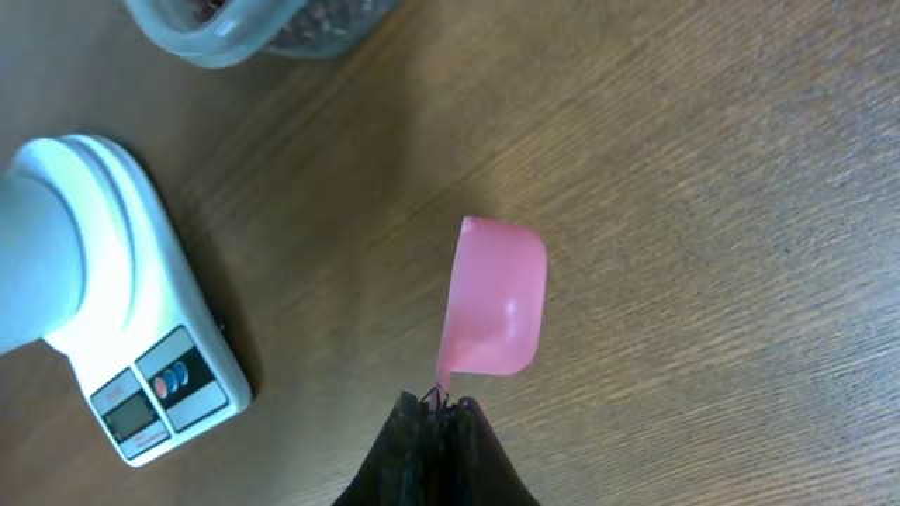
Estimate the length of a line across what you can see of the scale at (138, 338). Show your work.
Real size ~ 22.0 cm
Edge pixels: (24, 146), (175, 448)
Size in the image = sqrt((175 - 24)**2 + (448 - 146)**2) = 338 px
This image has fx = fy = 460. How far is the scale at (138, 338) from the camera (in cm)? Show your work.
Distance = focal length * real size / size in the image = 460 * 22.0 / 338 = 29.9 cm
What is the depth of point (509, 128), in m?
0.187
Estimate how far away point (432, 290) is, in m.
0.213
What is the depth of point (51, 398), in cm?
41.2
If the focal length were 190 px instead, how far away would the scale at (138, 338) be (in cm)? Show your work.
Distance = focal length * real size / size in the image = 190 * 22.0 / 338 = 12.4 cm
